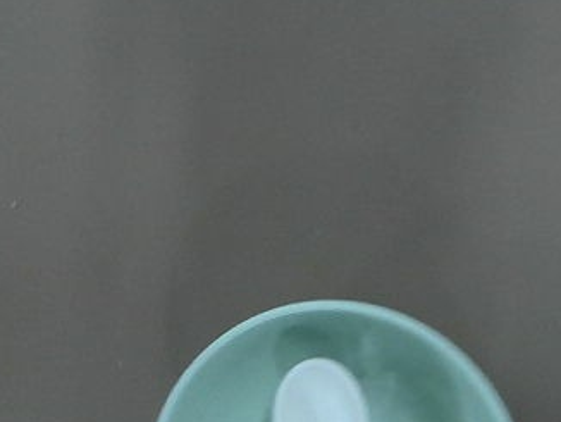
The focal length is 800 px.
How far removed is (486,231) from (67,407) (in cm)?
20.6

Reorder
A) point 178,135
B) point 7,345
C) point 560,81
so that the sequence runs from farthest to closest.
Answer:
point 7,345, point 178,135, point 560,81

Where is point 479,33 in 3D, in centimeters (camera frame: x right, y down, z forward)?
(8.4, -7.5, 32.7)

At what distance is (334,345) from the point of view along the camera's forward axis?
0.330m

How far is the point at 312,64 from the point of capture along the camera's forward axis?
347 millimetres

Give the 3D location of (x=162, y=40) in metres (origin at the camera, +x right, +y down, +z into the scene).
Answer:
(-0.053, -0.077, 0.366)

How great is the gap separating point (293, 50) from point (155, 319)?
135mm

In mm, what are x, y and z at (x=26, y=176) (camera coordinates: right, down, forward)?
(-117, -16, 385)

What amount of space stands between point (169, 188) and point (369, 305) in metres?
0.109

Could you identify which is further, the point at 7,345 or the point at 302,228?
the point at 7,345

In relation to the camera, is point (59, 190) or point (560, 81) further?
point (59, 190)

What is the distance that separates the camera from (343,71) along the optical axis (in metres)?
0.344

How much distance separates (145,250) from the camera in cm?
37.0

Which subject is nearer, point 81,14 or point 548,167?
point 548,167

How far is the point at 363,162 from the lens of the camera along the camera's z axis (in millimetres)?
342

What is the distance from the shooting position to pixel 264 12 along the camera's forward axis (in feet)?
1.157

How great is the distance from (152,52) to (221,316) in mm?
123

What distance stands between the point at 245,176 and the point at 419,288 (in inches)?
3.58

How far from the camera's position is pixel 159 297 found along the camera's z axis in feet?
1.209

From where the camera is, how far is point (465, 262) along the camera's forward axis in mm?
331

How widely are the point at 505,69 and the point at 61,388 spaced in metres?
0.246

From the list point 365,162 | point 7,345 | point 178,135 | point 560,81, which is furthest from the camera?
point 7,345

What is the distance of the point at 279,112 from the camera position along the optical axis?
352 mm
